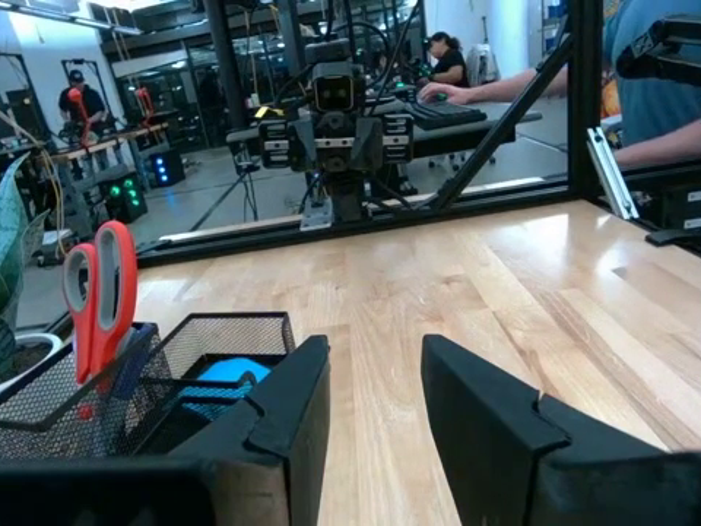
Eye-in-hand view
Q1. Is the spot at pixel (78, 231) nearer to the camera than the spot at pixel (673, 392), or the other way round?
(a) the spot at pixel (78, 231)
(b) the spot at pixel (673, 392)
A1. (b) the spot at pixel (673, 392)

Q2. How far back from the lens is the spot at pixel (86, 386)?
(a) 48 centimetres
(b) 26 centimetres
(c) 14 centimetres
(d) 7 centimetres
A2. (b) 26 centimetres

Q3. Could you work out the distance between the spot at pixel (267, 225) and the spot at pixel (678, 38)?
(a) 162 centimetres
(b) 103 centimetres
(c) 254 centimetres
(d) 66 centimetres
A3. (d) 66 centimetres

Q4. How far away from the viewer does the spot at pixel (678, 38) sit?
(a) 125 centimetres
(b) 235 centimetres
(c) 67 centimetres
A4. (c) 67 centimetres

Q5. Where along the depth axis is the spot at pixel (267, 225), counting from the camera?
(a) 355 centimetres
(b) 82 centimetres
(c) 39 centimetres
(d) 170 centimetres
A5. (b) 82 centimetres

